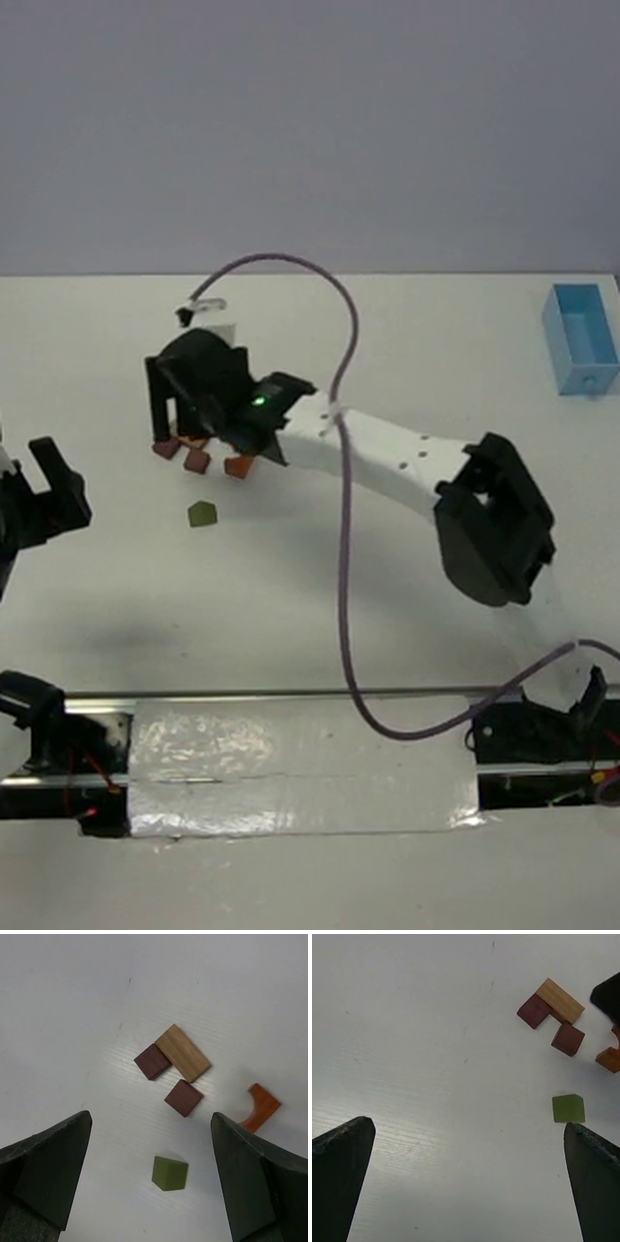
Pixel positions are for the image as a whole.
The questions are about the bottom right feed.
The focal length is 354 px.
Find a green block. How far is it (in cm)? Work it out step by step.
Position in the image: (568, 1108)
Endpoints: (553, 1108), (584, 1108)
Apparent span = 584 - 553 = 31 px
Physical span ~ 3.6 cm
Distance = focal length * physical span / apparent span = 354 * 3.6 / 31 = 41.1 cm
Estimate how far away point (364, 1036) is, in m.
0.38
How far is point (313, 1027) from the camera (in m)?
0.37
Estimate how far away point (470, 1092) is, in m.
0.39
